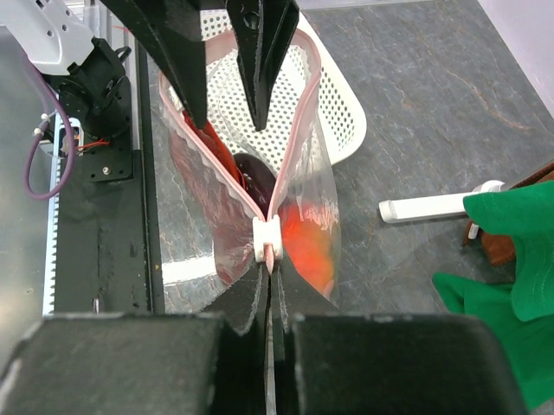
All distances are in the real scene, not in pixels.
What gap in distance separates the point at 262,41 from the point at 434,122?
0.496m

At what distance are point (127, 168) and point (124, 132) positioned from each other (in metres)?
0.064

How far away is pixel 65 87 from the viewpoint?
0.401 meters

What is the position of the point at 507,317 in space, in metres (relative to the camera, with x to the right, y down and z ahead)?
(0.290, 0.137, 0.418)

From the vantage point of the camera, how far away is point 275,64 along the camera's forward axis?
0.210m

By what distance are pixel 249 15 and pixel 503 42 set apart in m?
0.738

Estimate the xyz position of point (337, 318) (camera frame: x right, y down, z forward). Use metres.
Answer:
(0.006, 0.011, 0.035)

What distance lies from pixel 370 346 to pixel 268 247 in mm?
88

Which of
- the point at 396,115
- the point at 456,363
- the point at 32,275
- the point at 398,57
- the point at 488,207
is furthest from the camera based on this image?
the point at 398,57

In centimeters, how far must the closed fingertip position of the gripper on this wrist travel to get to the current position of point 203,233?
34.2

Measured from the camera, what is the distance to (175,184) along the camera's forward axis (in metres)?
0.504

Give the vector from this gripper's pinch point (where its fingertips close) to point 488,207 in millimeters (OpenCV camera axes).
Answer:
(145, -21, 76)

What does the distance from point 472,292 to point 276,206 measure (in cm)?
40.6

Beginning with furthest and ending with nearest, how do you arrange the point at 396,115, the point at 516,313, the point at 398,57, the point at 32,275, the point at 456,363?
1. the point at 398,57
2. the point at 396,115
3. the point at 32,275
4. the point at 516,313
5. the point at 456,363

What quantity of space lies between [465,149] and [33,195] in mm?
666

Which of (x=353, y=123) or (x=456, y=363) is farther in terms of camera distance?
(x=353, y=123)

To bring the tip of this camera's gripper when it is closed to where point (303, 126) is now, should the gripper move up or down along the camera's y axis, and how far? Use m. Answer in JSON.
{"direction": "up", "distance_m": 0.059}

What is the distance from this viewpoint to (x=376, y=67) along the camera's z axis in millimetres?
627

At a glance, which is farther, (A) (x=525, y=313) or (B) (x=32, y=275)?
(B) (x=32, y=275)

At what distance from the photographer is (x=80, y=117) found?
44.6cm

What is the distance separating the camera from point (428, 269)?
0.477 metres

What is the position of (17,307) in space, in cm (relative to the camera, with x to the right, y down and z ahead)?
(-32.4, 12.4, 42.0)

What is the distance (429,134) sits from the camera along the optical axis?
574 millimetres

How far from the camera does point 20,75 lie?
1.870 ft

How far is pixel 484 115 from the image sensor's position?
0.598 metres

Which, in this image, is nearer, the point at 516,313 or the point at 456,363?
the point at 456,363

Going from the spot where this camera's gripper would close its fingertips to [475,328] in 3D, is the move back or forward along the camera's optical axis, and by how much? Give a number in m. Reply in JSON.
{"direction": "back", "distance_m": 0.115}
